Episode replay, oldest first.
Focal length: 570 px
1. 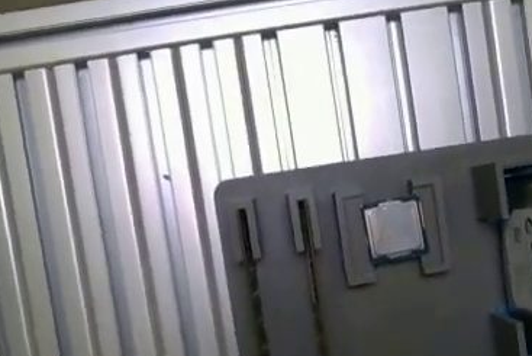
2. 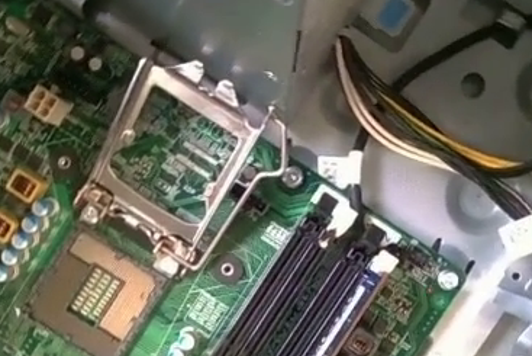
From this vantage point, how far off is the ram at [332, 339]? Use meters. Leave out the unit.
0.210

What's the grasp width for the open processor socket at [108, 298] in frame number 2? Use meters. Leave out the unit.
0.041

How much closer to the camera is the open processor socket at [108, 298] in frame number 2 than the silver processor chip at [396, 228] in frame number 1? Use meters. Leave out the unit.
0.121

